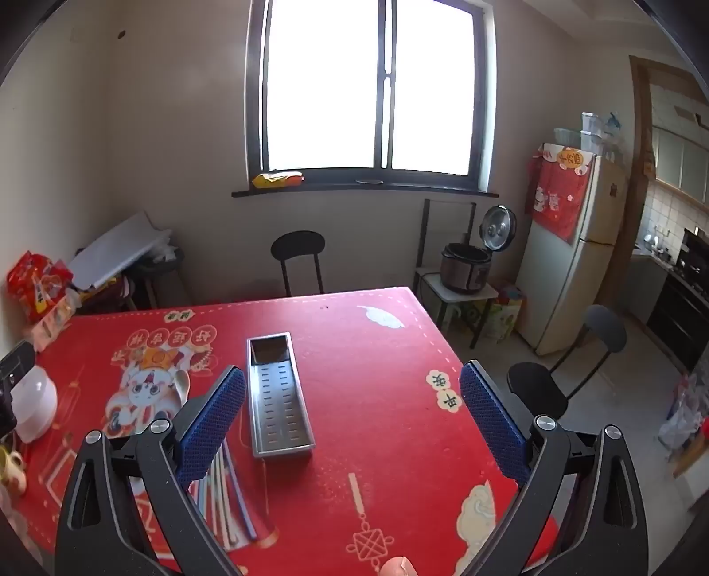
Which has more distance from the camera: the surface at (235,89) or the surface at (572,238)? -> the surface at (572,238)
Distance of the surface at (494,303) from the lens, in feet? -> 5.1 feet
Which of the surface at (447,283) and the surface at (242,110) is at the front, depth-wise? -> the surface at (242,110)
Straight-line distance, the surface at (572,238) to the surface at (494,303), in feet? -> 2.2 feet
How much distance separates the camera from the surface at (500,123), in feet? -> 4.1 feet
